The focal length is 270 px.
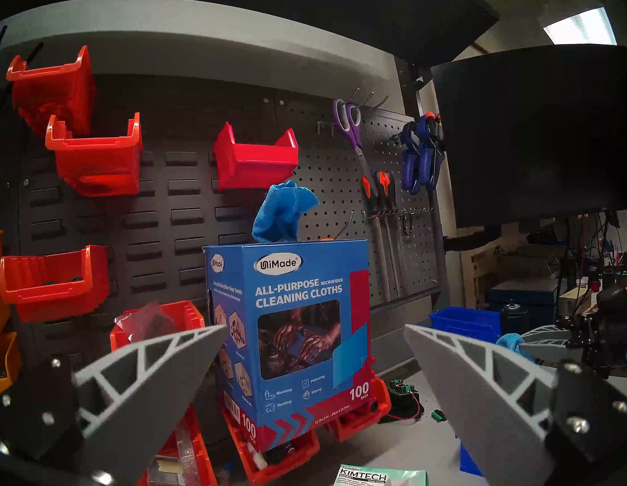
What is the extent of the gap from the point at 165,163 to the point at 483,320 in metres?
0.79

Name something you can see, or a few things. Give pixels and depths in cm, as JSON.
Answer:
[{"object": "blue box", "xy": [291, 325], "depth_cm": 30.1}]

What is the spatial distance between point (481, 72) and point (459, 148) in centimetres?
16.4

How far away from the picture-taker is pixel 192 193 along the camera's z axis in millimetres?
461

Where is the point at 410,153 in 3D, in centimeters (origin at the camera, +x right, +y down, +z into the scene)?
(24.3, -22.7, 67.4)

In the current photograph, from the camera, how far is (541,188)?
48.1 centimetres

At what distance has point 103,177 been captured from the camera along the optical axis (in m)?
0.29

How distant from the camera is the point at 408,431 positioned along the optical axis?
1.583ft

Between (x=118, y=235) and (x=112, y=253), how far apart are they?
0.03m

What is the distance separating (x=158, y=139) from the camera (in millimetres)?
439

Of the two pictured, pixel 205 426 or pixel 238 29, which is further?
pixel 238 29

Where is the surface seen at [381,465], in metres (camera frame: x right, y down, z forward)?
(0.116, 0.378, 0.407)

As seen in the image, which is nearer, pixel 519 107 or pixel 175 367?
pixel 175 367

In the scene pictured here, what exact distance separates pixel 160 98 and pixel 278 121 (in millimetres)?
226

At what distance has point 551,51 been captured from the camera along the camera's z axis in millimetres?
421

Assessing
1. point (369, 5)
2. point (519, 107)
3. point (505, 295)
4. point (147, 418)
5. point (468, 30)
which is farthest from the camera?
point (505, 295)

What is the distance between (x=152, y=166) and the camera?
0.43 m

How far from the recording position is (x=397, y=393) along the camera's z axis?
544mm
